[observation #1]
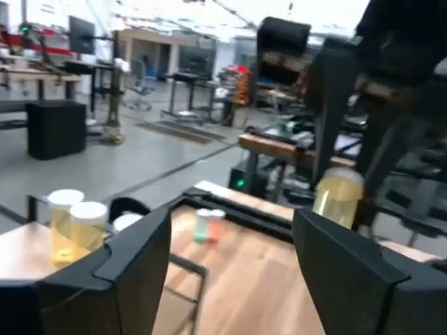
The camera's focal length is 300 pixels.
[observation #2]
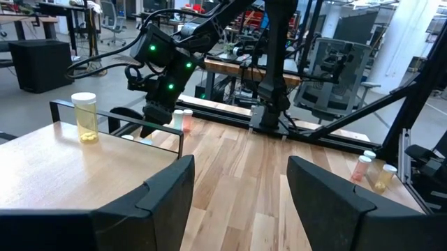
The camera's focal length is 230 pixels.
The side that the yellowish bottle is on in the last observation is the left.
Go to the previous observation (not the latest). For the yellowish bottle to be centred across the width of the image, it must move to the left.
